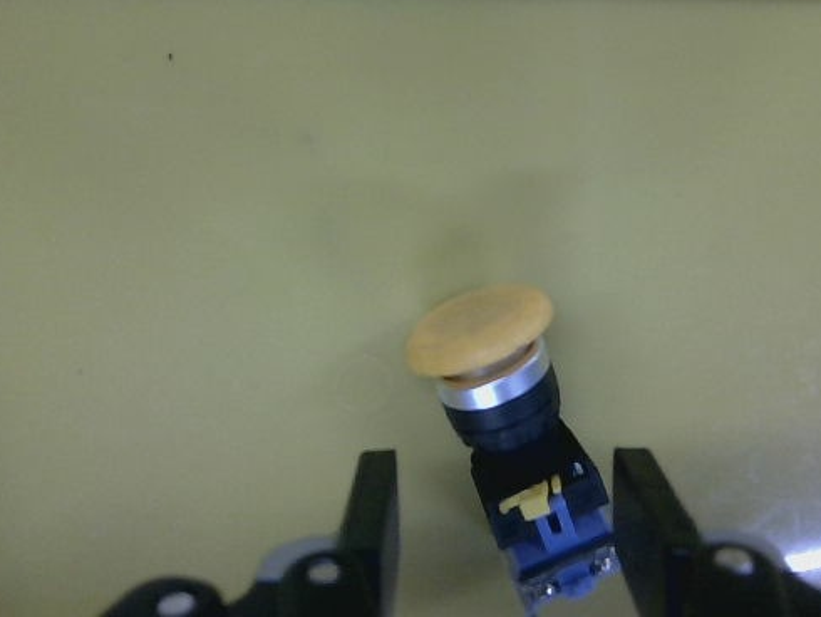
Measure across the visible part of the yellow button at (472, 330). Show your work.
Real size ≈ 3.7 cm
Endpoints: (407, 357), (550, 300)
Size in the image = √((550 - 407)² + (357 - 300)²) = 154 px
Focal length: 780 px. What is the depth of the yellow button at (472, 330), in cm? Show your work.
Depth = focal length · real size / size in the image = 780 · 3.7 / 154 = 18.7 cm
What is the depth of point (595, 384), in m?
0.22
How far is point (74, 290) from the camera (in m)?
0.19
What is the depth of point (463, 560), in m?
0.23
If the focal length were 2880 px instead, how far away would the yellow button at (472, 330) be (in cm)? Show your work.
Depth = focal length · real size / size in the image = 2880 · 3.7 / 154 = 69.2 cm
